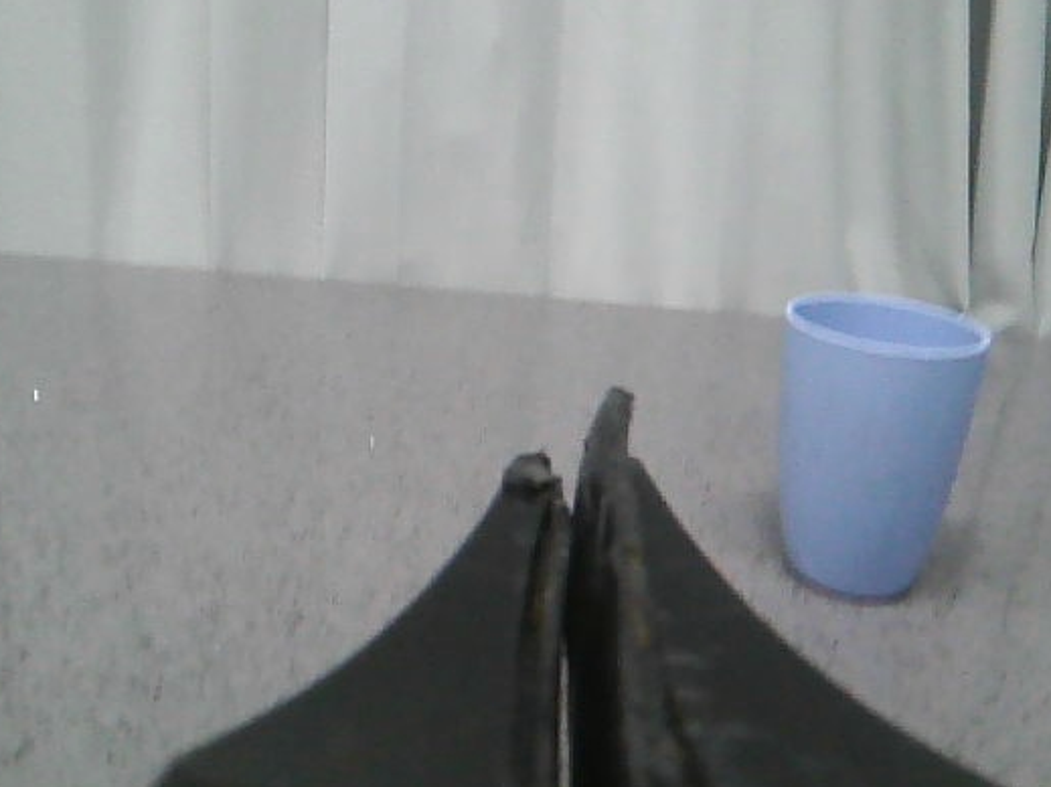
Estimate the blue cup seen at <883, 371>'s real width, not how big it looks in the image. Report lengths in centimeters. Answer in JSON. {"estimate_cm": 6.7}
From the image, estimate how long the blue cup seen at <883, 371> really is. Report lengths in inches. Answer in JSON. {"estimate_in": 4.9}
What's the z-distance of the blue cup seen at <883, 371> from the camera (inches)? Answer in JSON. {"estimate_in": 14.2}
